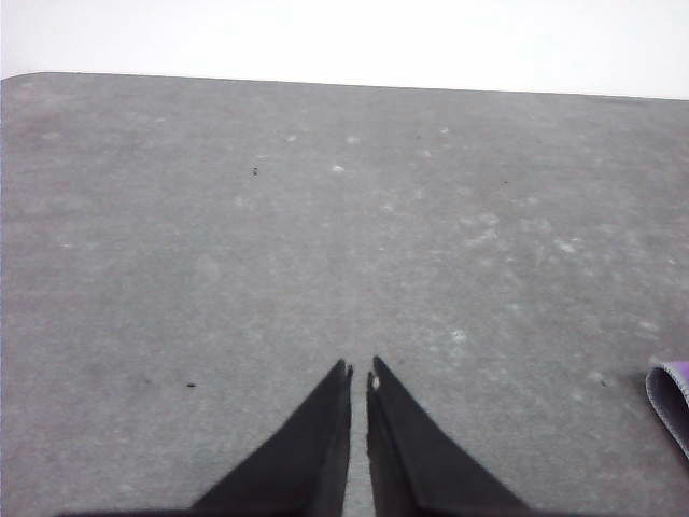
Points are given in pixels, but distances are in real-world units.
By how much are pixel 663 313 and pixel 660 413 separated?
0.316ft

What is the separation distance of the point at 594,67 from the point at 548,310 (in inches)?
21.51

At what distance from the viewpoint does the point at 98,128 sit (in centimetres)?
51.9

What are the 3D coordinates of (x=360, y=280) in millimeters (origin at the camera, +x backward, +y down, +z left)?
(-335, 16, -1)

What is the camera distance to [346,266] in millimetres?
347

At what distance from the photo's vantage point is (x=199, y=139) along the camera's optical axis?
514mm

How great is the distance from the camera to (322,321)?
0.981ft

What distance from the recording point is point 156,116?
21.89 inches

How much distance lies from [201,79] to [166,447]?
22.92 inches

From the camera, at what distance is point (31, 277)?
12.44 inches

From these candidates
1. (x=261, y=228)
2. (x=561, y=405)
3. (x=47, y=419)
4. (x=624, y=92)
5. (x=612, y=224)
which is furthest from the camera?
(x=624, y=92)

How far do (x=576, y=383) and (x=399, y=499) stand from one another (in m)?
0.228

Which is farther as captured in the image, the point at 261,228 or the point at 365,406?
the point at 261,228

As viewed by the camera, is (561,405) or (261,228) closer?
(561,405)

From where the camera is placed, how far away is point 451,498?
0.234ft

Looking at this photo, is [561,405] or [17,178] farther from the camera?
[17,178]

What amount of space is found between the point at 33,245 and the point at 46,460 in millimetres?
185

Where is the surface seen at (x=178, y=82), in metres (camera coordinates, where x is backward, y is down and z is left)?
(-0.662, -0.236, 0.243)

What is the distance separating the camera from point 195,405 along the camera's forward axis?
0.801ft

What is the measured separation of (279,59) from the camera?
68.4 centimetres

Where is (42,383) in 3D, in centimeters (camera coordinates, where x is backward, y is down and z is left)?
(-24.9, 6.4, 16.0)

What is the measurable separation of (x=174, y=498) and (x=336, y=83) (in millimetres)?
613

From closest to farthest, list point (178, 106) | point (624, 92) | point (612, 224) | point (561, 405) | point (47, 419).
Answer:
point (47, 419) < point (561, 405) < point (612, 224) < point (178, 106) < point (624, 92)
